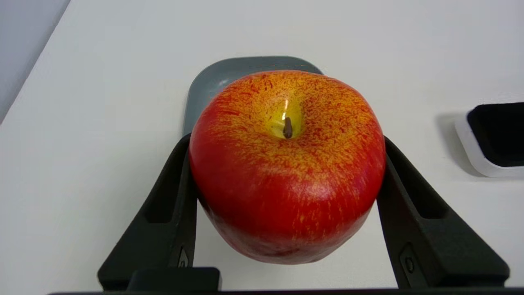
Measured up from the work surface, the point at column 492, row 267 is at 15 centimetres.
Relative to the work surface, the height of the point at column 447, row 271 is 15 centimetres.
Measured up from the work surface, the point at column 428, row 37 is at 0 centimetres.
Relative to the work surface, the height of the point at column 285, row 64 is 2 centimetres.
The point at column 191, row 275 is 16 centimetres above the work surface.
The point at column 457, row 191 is 0 centimetres above the work surface.
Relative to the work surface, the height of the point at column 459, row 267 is 15 centimetres.
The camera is 22 centimetres above the work surface.
